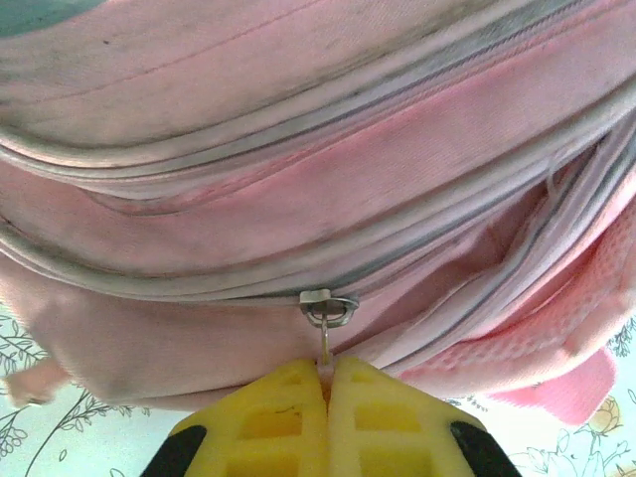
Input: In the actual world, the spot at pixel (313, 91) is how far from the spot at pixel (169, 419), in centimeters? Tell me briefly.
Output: Close to 13.8 centimeters.
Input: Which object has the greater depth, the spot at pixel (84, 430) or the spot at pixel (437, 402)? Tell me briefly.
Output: The spot at pixel (84, 430) is farther.
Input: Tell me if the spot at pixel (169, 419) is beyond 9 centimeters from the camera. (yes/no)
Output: yes
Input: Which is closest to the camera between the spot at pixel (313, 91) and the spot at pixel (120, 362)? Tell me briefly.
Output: Looks like the spot at pixel (313, 91).
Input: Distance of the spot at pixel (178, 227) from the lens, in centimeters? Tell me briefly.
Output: Estimated at 10.8 centimeters.
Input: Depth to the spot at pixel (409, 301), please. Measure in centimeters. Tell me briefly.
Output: I'd say 12.4 centimeters.
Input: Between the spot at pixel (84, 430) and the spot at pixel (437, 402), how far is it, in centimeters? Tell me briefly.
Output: Close to 14.8 centimeters.
